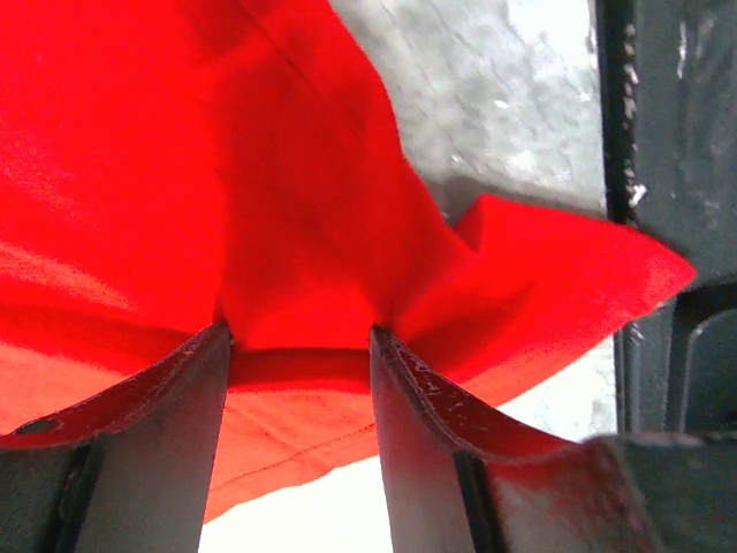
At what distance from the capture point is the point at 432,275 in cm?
12.8

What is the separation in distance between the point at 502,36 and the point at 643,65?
0.094 feet

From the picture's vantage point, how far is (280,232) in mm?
121

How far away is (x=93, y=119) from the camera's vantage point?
0.325 ft

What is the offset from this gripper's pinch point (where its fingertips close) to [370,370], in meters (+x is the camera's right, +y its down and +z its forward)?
(0.021, 0.010, 0.004)

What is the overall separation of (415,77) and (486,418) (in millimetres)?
67

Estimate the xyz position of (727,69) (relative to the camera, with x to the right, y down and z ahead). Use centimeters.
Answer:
(7.0, -4.0, 10.3)

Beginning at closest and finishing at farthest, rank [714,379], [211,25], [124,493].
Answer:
[124,493], [211,25], [714,379]

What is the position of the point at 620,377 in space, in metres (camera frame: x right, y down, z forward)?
(0.081, 0.033, 0.169)

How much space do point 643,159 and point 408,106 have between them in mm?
54

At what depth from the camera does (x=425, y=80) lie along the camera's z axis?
0.10m

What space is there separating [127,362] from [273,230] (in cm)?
6.5

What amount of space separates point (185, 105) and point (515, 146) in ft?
0.23

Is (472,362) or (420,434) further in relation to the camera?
(472,362)

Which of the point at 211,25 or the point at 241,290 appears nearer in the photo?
the point at 211,25

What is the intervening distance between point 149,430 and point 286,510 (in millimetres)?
171

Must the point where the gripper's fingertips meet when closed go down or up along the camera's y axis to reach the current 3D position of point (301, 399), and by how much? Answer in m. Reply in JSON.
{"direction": "down", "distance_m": 0.021}

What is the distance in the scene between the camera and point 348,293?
0.13 meters

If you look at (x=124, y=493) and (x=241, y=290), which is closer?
(x=124, y=493)

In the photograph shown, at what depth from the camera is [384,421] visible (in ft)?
0.38

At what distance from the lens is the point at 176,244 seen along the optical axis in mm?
122

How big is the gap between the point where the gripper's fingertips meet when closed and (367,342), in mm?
20

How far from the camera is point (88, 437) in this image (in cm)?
6.2

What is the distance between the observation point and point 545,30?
0.10 m

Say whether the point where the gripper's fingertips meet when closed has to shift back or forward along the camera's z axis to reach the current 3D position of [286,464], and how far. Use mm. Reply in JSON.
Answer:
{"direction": "forward", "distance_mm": 43}

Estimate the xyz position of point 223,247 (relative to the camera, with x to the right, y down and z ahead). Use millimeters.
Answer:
(-37, -7, 123)

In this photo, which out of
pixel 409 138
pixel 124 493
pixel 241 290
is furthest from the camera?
pixel 241 290
